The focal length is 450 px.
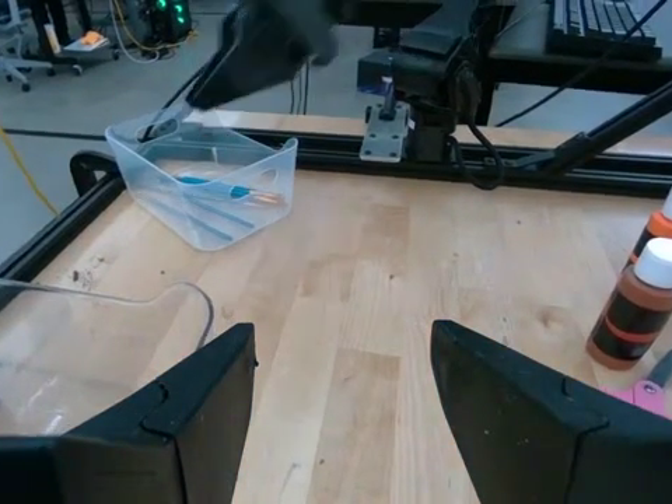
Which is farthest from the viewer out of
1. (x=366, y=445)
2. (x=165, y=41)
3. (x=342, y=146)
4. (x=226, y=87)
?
(x=165, y=41)

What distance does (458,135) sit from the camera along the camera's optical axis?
64.7 centimetres

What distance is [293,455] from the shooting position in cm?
28.6

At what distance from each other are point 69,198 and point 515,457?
7.803 ft

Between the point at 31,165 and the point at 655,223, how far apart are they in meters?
2.73

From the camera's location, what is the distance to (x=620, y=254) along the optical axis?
17.93 inches

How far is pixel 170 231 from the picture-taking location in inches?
18.67

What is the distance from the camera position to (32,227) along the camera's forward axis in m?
1.86

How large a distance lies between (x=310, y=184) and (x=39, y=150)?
2567mm

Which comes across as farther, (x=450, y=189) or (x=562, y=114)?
(x=562, y=114)

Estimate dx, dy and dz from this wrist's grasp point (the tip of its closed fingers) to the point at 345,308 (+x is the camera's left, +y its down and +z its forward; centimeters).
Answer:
(-0.6, 2.8, 27.9)

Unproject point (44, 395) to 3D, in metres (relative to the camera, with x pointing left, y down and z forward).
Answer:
(0.213, 0.105, 0.311)

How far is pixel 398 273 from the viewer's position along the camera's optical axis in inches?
16.81

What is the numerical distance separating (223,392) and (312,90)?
332.1 cm

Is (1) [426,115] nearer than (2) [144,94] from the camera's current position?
Yes

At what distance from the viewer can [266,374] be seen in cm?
33.4

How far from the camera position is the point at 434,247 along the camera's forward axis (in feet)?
1.50

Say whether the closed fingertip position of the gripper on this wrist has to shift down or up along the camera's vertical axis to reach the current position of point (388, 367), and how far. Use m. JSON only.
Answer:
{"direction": "down", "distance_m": 0.066}

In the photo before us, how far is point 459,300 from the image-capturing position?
1.313 feet

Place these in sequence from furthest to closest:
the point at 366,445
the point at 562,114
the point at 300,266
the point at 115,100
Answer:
the point at 115,100
the point at 562,114
the point at 300,266
the point at 366,445

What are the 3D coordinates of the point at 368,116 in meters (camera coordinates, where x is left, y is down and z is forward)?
(-0.048, -0.203, 0.690)

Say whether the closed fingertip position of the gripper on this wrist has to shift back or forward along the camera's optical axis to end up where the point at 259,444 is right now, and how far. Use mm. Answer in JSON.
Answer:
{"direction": "forward", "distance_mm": 182}

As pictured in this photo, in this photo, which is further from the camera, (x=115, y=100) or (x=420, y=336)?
(x=115, y=100)

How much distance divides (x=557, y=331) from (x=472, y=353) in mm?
328

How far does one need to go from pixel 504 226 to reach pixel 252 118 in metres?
0.42

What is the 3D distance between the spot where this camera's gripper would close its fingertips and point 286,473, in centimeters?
20.6

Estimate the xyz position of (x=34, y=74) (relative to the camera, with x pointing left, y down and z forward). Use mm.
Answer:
(2456, -1444, 3478)
